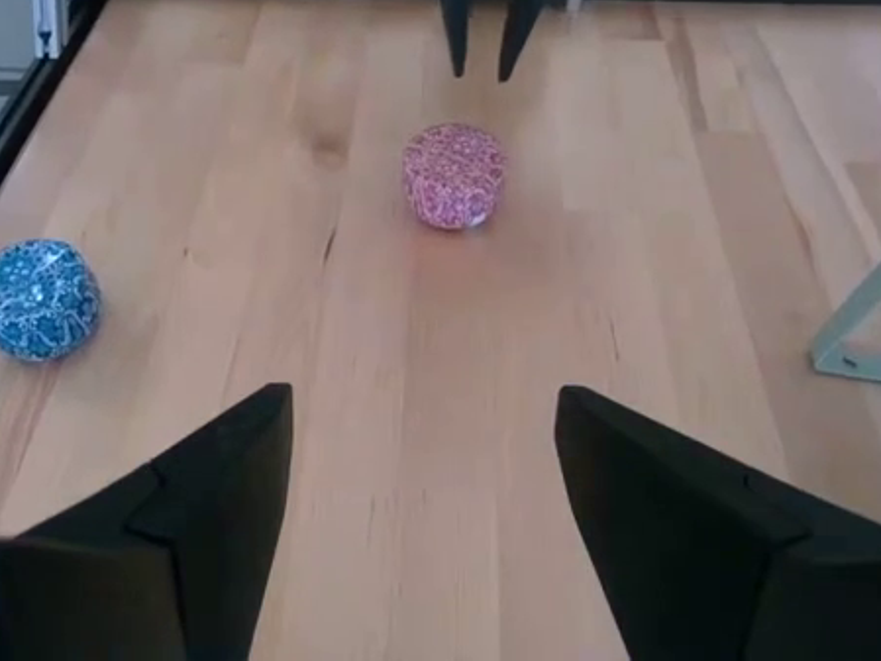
Q: Which half, top or bottom, does the small round blue-patterned pot @ column 32, row 295 occupy after the frame is given a three-quarter turn clockwise?
A: bottom
Q: Does the small round blue-patterned pot @ column 32, row 295 appear somewhere other than left of the photo's centre?
A: no
